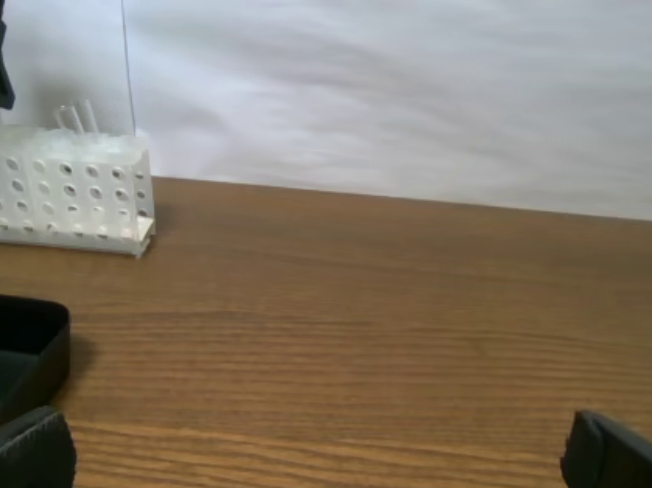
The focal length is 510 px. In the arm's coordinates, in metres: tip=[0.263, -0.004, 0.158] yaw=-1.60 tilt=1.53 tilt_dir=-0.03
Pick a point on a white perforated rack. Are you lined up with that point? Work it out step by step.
White perforated rack: at (30, 185)
Where the gripper would land if it went straight down: below the image
Gap right in the image: about -0.243 m
Gap up in the image: about 0.339 m
Image right, in the arm's axes = (cos(yaw), sin(yaw)) = (cos(-1.60), sin(-1.60)) = (-0.029, -1.000)
Image up, in the arm's axes = (-sin(yaw), cos(yaw)) = (1.000, -0.029)
Move = gap right * image right + gap up * image up = -0.243 * (-0.029, -1.000) + 0.339 * (1.000, -0.029) = (0.346, 0.233) m
New position = tip + move = (0.263, -0.004) + (0.346, 0.233) = (0.609, 0.229) m
Distance to move = sqrt(0.346^2 + 0.233^2) = 0.417 m
Lined up (within 0.02 m)? 0.417 >= 0.02, so no
